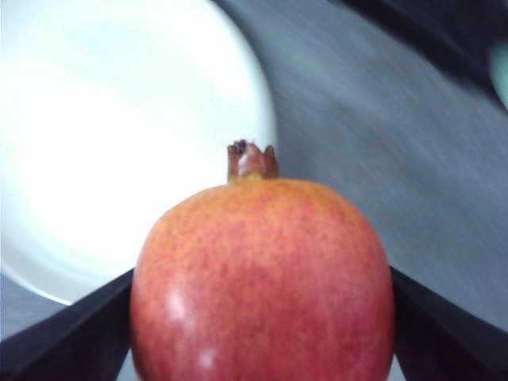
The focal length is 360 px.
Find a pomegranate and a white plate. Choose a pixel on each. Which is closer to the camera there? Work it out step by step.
Pomegranate: at (262, 283), depth: about 8.2 cm
White plate: at (128, 94), depth: about 23.0 cm
Compare the depths: 8.2 < 23.0
Closer to the camera: pomegranate
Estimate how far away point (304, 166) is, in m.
0.220
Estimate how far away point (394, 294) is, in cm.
10.6
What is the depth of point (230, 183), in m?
0.108
